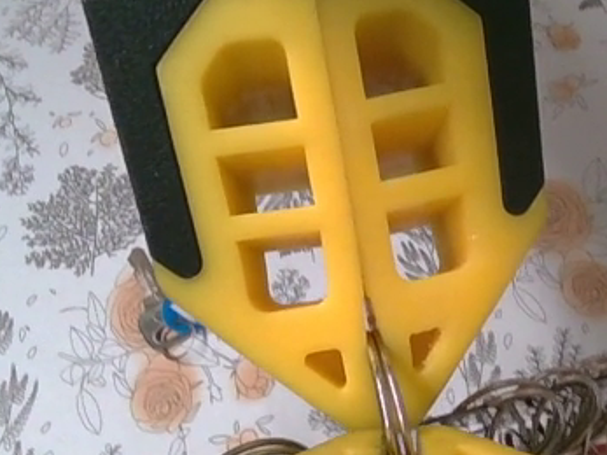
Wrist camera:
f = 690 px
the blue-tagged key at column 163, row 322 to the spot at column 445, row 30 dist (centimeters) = 26
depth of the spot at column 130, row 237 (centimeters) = 34
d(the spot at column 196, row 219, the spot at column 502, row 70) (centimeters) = 4
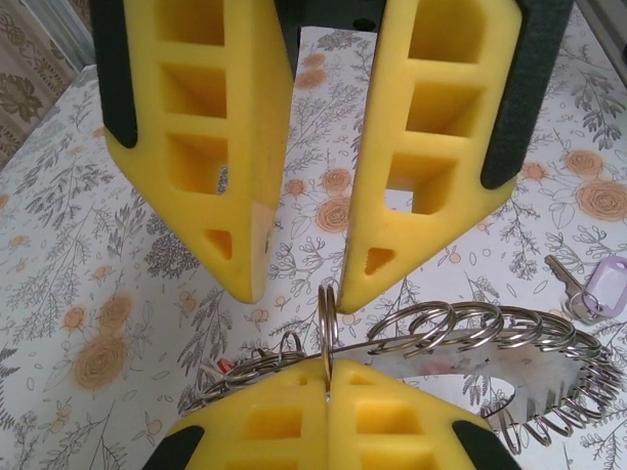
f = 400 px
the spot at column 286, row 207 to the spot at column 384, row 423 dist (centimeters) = 30
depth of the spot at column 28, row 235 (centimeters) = 42
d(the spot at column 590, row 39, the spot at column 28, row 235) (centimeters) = 62
